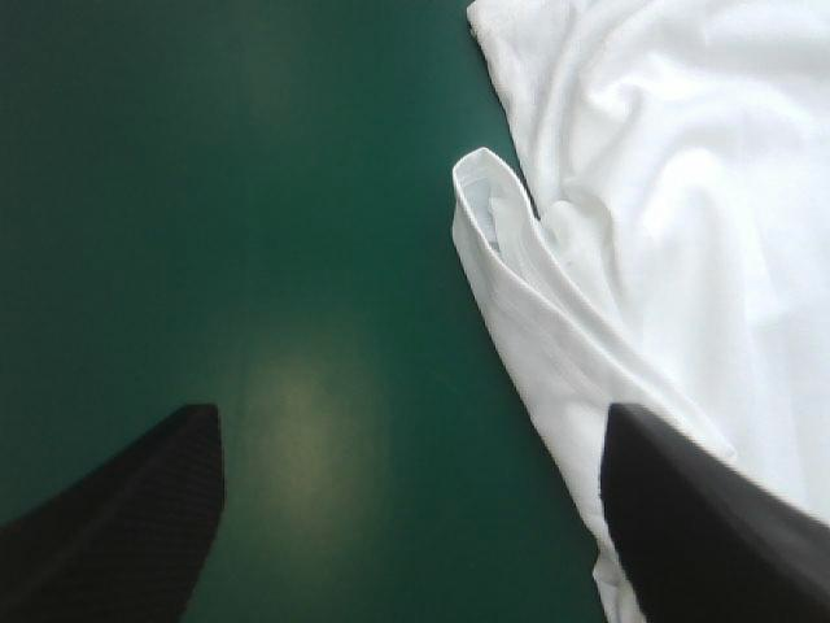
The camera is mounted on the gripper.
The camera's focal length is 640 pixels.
[request] What's the horizontal offset of the sleeve at (499, 209) from the tool tip in this view, in metres? Leave out the unit. Use signs: + is right.
[reply] 0.044
[request] Measured only along the gripper's pointing direction, how far away from the fingertips is the sleeve at (499, 209), in metres? Leave out the unit.
[reply] 0.202
